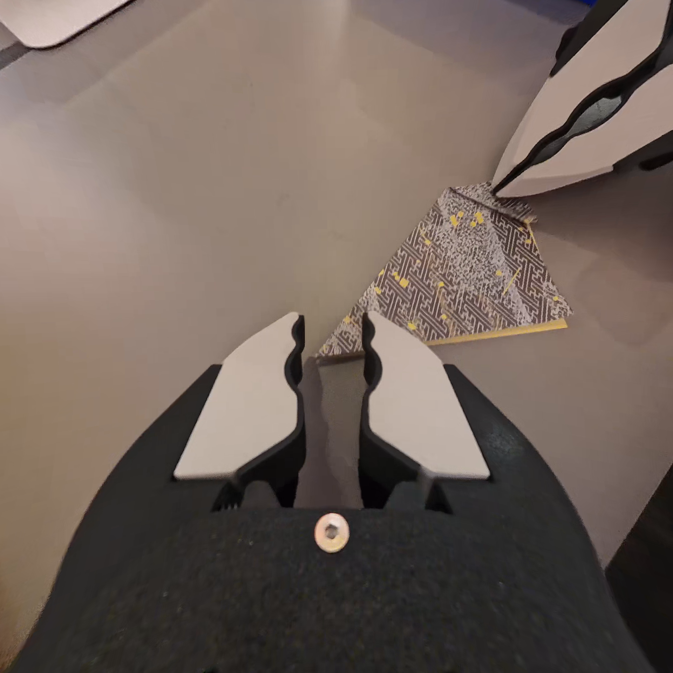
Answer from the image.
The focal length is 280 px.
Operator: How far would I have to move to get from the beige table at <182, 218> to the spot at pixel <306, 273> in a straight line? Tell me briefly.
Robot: Best guess: 4.1in.
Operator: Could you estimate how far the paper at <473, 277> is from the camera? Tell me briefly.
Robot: 7.1in, roughly.
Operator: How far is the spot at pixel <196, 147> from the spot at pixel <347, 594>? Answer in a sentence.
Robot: I'd say 11.1in.
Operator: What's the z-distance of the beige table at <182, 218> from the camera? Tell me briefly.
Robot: Depth: 8.1in.
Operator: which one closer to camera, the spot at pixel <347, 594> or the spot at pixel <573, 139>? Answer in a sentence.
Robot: The spot at pixel <347, 594> is closest.
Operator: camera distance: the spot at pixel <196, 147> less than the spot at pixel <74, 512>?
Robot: nope
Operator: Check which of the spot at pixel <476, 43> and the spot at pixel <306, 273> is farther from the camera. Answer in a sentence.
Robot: The spot at pixel <476, 43> is further.
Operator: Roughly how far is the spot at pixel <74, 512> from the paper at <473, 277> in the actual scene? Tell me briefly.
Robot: approx 10.6in
